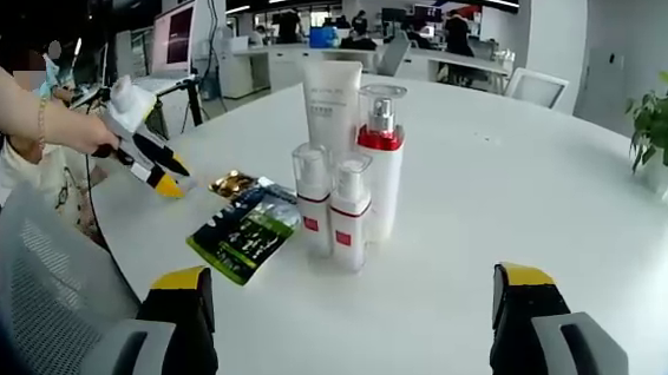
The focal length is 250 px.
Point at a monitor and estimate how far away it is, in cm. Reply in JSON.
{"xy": [172, 26], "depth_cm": 57.2}
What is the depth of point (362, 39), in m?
2.501
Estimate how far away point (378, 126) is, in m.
0.209
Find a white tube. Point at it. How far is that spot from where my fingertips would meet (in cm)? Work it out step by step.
Where the fingertips would meet: pixel (372, 261), depth ~ 12.8 cm
White tube: pixel (329, 81), depth ~ 21.5 cm
Ahead = object depth - fingertip depth = 21.5 - 12.8 = 8.7 cm
Right of the fingertips ~ -3.0 cm
Down from the fingertips ~ -12.5 cm
Distance = sqrt(ahead**2 + right**2 + down**2) = sqrt(8.7**2 + (-3.0)**2 + (-12.5)**2) = 15.5 cm
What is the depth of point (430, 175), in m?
0.393
